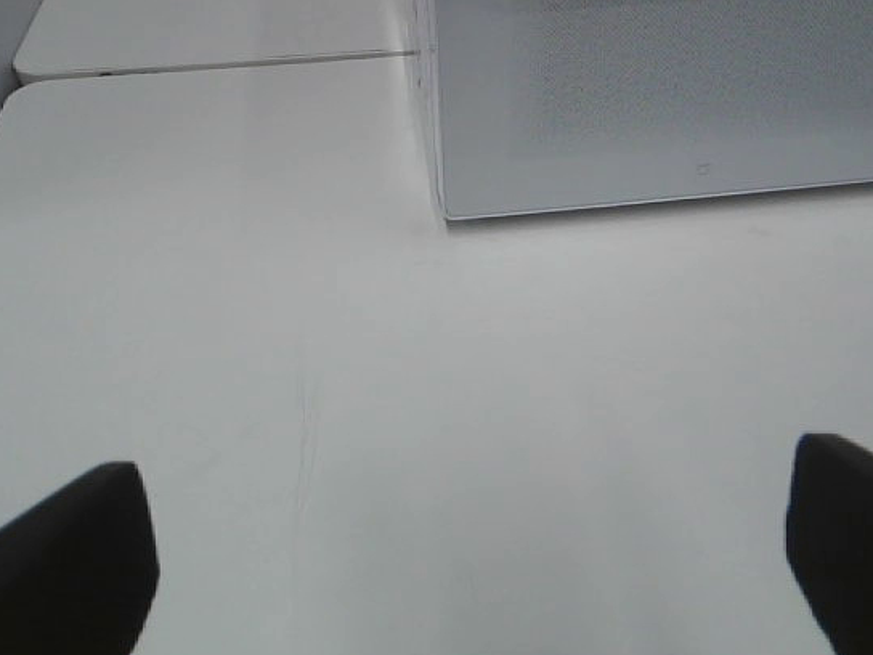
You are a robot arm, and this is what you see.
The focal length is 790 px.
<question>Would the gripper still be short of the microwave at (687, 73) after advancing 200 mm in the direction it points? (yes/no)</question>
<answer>Yes.</answer>
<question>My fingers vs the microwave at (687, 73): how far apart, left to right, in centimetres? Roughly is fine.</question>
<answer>13 cm right.</answer>
